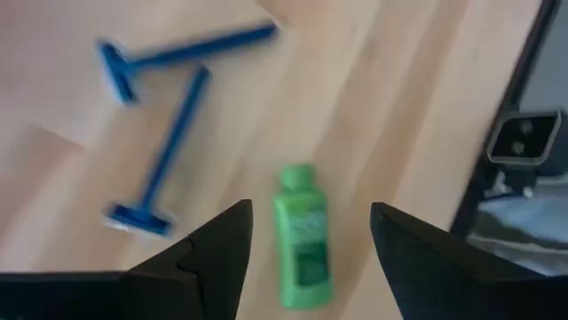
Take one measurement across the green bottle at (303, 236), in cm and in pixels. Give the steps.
True size ≈ 3.5 cm
Edges: (277, 238), (327, 235)
Apparent size = √((327 − 277)² + (238 − 235)²) = 50 px
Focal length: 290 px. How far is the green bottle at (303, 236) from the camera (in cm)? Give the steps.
Depth = focal length × true size / apparent size = 290 × 3.5 / 50 = 20.3 cm
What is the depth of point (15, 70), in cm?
17.8
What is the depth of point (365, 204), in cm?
23.6
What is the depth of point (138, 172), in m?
0.196
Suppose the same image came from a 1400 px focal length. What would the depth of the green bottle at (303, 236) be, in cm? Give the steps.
Depth = focal length × true size / apparent size = 1400 × 3.5 / 50 = 98.0 cm
